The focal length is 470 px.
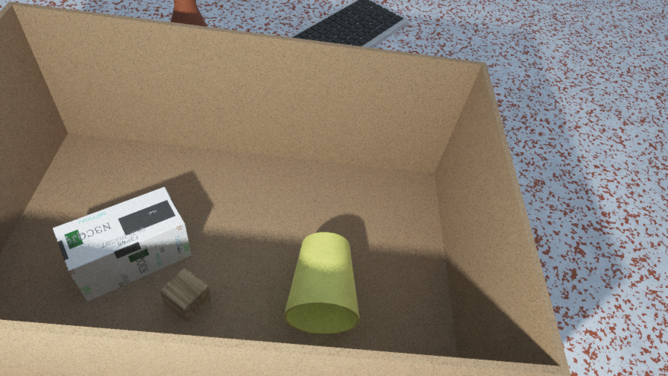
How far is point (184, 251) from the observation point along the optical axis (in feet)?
2.026

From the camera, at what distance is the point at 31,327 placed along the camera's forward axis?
341 millimetres

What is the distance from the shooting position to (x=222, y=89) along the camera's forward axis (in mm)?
664

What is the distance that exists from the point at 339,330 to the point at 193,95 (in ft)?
1.249

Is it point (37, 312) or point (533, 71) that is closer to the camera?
point (37, 312)

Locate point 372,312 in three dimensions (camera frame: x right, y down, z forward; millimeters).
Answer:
(50, 162, 615)

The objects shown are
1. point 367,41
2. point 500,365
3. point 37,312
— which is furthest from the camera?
point 367,41

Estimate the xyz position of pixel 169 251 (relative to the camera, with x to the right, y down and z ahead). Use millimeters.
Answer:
(-208, 80, 599)

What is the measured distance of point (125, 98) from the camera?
684 mm

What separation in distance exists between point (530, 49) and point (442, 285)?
669 mm

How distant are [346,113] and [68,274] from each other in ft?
1.390

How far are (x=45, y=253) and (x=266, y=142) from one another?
0.334 m

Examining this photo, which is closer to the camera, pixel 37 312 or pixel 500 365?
pixel 500 365

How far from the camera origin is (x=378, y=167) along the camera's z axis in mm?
777

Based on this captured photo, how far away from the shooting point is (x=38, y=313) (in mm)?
562

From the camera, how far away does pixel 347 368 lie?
37.5 cm

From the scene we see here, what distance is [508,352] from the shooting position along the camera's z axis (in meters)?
0.459

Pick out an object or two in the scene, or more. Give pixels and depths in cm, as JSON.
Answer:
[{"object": "box", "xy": [123, 242], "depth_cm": 54.9}, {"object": "cube", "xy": [186, 295], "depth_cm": 55.8}, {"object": "cup", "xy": [323, 285], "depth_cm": 53.6}]
